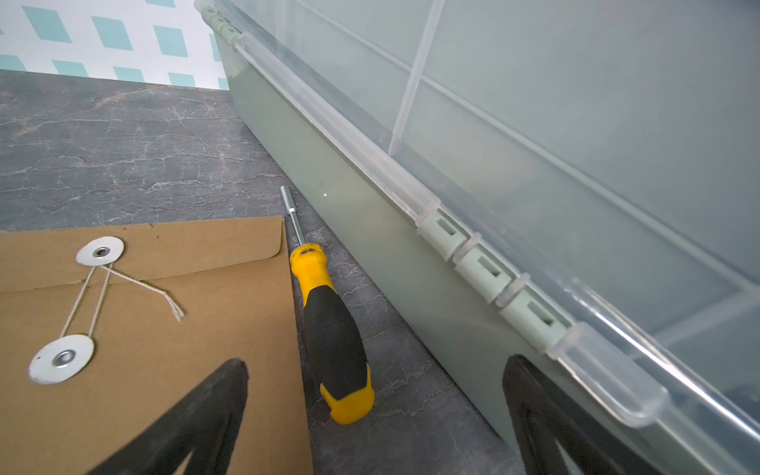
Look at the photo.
> Left or right: which way must the jaws travel to line up with the yellow-and-black screwdriver located at (336, 353)?
(1) right
(2) left
2
> How far past the fingertips, in the pointing direction, is the small disc located at (104, 249)?
(1) 0.097 metres
(2) 0.153 metres
1
> What's the approach-axis offset to the yellow-and-black screwdriver located at (336, 353) from the fingertips?
(1) 0.067 metres
(2) 0.038 metres
2
